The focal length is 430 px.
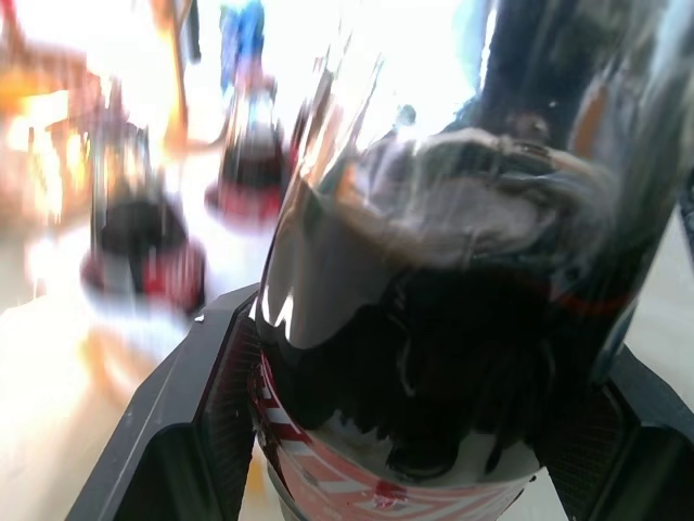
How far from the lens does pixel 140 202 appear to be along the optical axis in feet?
0.696

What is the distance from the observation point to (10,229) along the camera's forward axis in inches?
14.97

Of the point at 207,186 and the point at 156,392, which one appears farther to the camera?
the point at 207,186

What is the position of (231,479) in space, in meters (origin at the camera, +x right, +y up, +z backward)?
(-0.019, -0.035, -0.069)

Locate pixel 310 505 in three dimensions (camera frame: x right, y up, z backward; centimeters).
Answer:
(-0.6, -4.3, -7.4)

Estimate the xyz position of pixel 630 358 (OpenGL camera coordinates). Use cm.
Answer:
(4.7, -1.6, -7.0)

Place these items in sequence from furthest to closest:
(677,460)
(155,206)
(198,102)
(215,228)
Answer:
1. (198,102)
2. (215,228)
3. (155,206)
4. (677,460)

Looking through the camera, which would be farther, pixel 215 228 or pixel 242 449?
pixel 215 228

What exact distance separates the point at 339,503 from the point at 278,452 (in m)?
0.013

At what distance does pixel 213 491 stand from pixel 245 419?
0.013 meters

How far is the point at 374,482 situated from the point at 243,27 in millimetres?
670

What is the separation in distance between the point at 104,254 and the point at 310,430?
0.195 metres

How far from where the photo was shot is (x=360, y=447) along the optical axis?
6.1 centimetres

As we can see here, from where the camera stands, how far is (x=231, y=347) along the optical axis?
7.0 centimetres

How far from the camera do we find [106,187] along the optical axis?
20.8cm

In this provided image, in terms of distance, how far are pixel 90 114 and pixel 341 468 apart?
43.4cm

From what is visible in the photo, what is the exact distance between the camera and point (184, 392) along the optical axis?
0.205 ft

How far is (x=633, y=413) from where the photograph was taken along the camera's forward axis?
60 mm

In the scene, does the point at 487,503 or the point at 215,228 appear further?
the point at 215,228

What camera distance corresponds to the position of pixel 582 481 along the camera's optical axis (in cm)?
6.6

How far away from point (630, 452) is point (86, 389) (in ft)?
0.836

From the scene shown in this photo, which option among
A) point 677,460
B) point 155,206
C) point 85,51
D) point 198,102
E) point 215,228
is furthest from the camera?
point 198,102

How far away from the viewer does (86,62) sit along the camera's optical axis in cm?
48.5
